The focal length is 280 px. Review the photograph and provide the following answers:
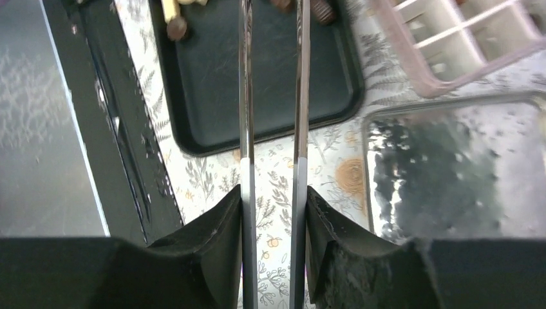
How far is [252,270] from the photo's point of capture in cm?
11.5

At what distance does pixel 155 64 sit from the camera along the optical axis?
392 mm

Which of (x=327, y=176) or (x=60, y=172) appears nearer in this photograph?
(x=327, y=176)

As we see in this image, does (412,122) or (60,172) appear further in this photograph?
(60,172)

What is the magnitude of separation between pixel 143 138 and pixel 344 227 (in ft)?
1.231

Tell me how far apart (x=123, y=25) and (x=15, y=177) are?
0.311 m

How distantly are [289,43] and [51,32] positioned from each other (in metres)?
0.390

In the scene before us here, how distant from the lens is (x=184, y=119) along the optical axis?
0.370 metres

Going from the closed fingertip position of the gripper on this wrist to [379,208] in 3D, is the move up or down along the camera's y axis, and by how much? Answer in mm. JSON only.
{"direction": "down", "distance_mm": 39}

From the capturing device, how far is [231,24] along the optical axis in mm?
363

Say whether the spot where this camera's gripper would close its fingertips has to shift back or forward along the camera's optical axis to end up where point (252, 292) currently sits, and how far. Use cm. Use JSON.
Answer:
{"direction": "back", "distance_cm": 3.7}

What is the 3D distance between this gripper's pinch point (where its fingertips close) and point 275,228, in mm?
208

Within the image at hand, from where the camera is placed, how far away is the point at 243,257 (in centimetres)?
11.6

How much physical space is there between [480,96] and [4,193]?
2.283 feet

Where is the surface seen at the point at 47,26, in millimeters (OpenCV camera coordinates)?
(-365, -209, 440)

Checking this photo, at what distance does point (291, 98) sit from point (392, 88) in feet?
0.382

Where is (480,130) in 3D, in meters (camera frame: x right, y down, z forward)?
(0.214, -0.029, 0.288)

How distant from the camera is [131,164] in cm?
39.9

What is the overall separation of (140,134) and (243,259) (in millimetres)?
341

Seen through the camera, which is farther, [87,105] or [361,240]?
[87,105]

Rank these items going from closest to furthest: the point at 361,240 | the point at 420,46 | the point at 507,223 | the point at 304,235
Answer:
the point at 361,240, the point at 304,235, the point at 420,46, the point at 507,223

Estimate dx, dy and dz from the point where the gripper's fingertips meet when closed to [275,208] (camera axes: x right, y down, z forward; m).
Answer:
(0.001, 0.045, 0.196)

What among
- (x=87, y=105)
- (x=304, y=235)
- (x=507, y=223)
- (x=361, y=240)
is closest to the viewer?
(x=361, y=240)

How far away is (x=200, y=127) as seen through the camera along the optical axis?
0.371 metres

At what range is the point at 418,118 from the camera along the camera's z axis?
0.304m

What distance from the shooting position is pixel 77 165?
42.1 cm

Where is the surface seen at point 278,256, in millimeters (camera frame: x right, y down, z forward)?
(3, 122, 344)
